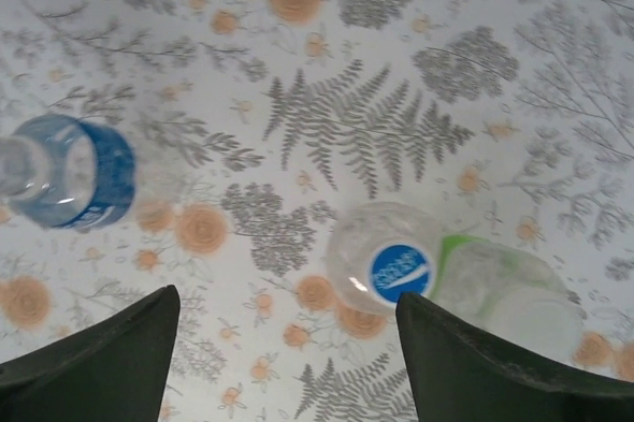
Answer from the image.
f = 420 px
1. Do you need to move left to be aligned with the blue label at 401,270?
no
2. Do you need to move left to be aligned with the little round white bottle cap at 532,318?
no
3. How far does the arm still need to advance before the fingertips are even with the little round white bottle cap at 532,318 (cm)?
approx. 0.7 cm
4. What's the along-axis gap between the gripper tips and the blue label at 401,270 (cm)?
approx. 2.2 cm
